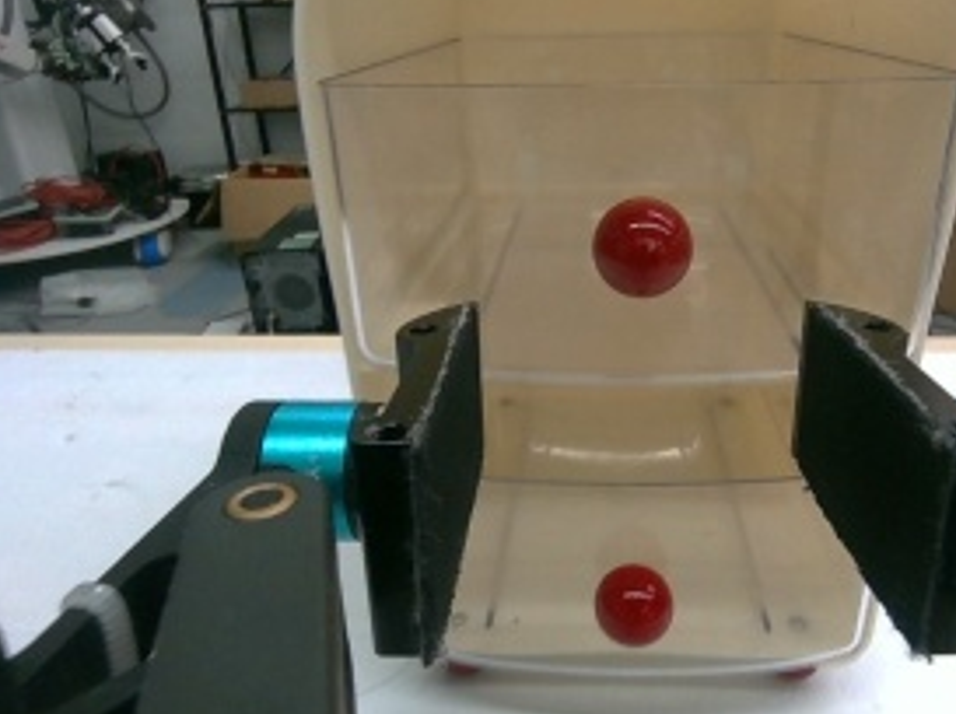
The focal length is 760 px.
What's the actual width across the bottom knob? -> 1.6 centimeters
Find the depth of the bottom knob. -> 16.1 centimeters
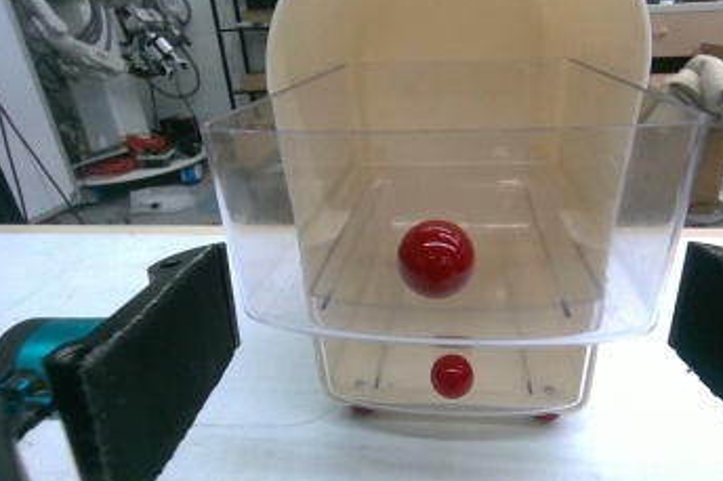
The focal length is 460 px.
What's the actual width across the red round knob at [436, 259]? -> 1.6 centimeters
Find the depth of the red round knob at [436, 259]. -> 9.7 centimeters
